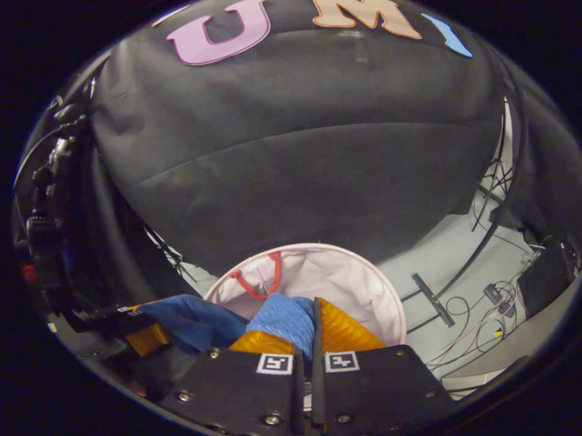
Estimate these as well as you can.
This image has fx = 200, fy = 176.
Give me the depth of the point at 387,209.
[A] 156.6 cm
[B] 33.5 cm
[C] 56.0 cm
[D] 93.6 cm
[C]
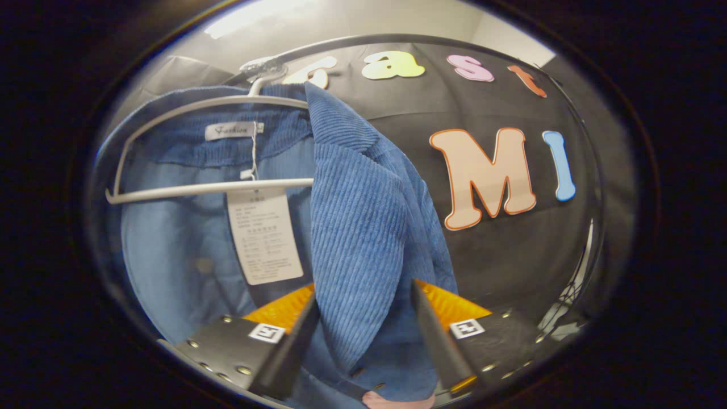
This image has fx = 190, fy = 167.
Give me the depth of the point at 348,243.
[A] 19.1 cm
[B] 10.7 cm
[B]
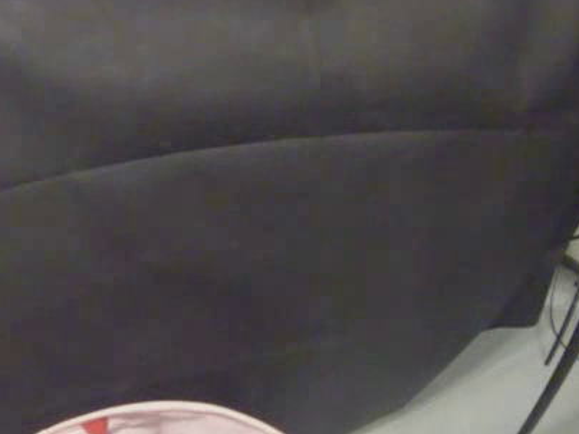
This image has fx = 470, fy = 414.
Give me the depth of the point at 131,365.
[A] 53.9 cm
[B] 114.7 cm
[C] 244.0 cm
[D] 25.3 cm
[A]
